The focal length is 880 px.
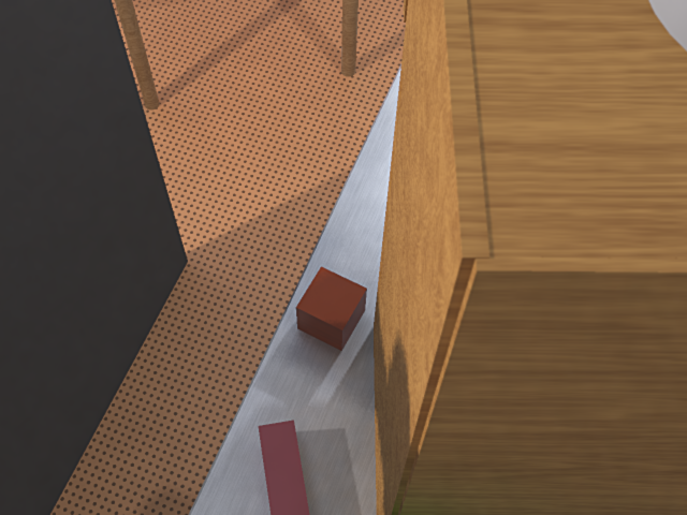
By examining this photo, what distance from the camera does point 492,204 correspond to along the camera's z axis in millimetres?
232

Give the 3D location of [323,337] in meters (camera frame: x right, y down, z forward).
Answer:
(-0.015, 0.062, 0.687)

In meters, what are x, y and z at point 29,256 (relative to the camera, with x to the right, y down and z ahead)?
(-0.353, -0.001, 0.980)

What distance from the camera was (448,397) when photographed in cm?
30.4

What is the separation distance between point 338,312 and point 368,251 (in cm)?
8.9

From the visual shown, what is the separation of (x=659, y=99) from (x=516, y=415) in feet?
0.412

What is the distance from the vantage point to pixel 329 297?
669 mm

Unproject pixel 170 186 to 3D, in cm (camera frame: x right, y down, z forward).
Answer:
(-31.0, -12.8, 156.9)

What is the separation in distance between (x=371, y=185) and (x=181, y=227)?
0.820m

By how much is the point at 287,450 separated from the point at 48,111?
49.3 centimetres

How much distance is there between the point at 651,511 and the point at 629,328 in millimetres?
232

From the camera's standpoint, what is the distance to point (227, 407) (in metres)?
1.373

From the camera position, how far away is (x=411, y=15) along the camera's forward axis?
37.5 cm

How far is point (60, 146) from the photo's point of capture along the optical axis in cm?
96.5

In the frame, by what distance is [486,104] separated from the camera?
24.8 centimetres

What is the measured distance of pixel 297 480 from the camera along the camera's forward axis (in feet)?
2.015

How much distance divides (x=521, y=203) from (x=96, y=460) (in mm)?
1218

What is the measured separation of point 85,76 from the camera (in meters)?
0.966
